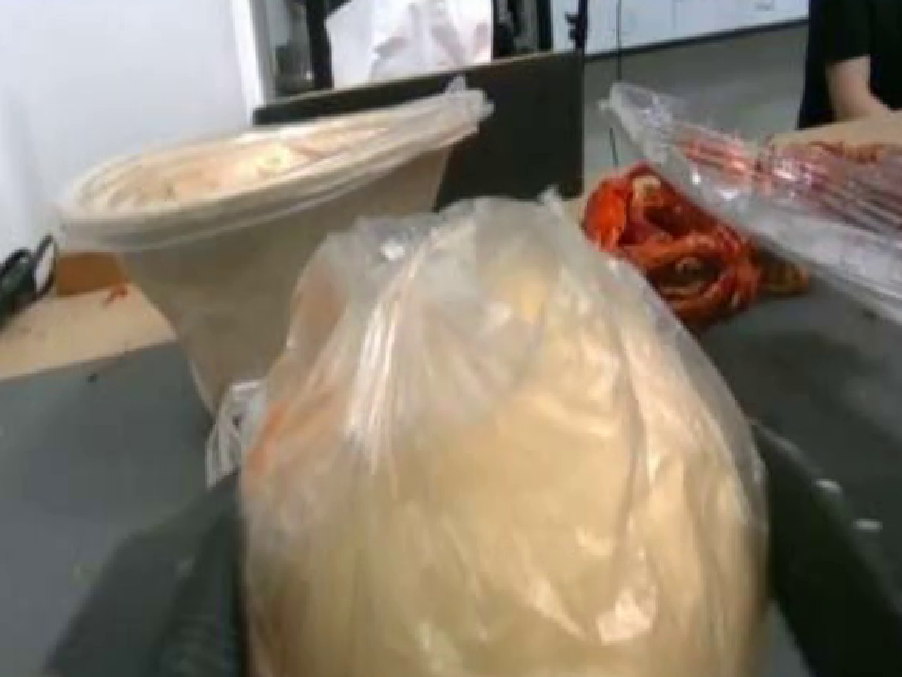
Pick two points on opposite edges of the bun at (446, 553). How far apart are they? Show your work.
Actual size ≈ 8.1 cm
Edges: (243, 553), (765, 553)
Size in the image = 765 - 243 = 522 px
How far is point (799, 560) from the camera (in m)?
0.112
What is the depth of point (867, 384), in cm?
22.0
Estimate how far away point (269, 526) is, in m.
0.115
